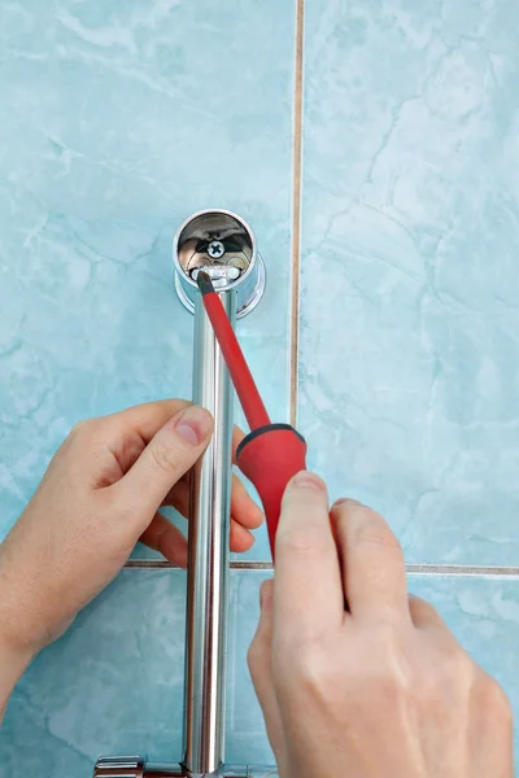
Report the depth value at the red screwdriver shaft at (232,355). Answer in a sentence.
The distance between the camera and the red screwdriver shaft at (232,355) comes out to 62.1 centimetres.
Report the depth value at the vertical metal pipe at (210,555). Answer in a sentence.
The distance between the camera and the vertical metal pipe at (210,555) comes out to 64.7 centimetres.
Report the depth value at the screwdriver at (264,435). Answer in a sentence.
The distance between the camera and the screwdriver at (264,435) comes out to 56.0 centimetres.
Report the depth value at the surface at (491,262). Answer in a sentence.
The distance between the camera and the surface at (491,262) comes out to 78.2 centimetres.
